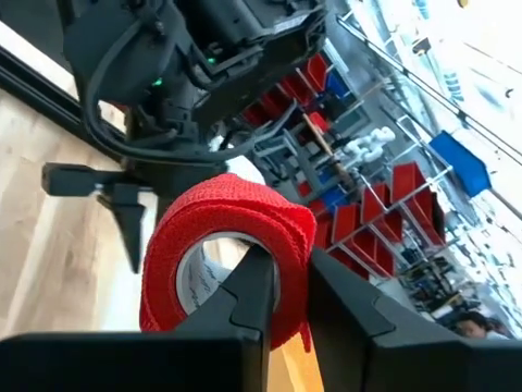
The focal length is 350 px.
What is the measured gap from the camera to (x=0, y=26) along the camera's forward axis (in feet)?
1.952

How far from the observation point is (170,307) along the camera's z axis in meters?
0.098

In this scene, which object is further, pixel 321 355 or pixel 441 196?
pixel 441 196

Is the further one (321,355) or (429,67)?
(429,67)

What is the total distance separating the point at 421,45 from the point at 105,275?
5.285 m

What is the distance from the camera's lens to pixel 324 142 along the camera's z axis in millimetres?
4044

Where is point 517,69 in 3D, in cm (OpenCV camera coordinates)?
(281.3, -139.1, 386.6)

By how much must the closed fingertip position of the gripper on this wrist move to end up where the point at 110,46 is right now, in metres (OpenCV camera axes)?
(-0.106, -0.115, 0.114)

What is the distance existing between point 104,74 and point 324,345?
215 mm

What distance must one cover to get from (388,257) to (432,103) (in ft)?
8.345

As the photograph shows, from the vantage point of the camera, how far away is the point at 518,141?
4.248 meters

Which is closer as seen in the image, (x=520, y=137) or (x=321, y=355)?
(x=321, y=355)

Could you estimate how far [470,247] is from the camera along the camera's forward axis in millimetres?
4035

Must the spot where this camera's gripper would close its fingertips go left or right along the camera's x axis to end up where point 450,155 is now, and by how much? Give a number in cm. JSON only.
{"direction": "right", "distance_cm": 165.4}

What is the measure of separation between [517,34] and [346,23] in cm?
223.2

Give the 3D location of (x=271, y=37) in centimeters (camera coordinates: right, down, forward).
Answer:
(1.0, -15.4, 34.3)

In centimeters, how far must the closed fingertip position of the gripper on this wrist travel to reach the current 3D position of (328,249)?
329.6

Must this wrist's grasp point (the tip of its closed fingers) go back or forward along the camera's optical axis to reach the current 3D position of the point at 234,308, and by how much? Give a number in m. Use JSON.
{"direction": "back", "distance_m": 0.044}

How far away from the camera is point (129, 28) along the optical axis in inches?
8.77

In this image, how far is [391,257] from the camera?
11.862 ft

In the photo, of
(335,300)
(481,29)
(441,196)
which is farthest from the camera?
(481,29)

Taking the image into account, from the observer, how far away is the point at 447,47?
460.0 centimetres

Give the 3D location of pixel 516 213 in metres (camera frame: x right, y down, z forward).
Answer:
(2.818, 0.200, 3.883)

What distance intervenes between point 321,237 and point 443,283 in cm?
177.3

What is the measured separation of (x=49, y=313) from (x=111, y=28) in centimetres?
30.5

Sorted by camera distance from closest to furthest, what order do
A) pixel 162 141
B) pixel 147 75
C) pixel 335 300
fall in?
pixel 335 300, pixel 147 75, pixel 162 141

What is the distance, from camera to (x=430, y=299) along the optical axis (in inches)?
163.35
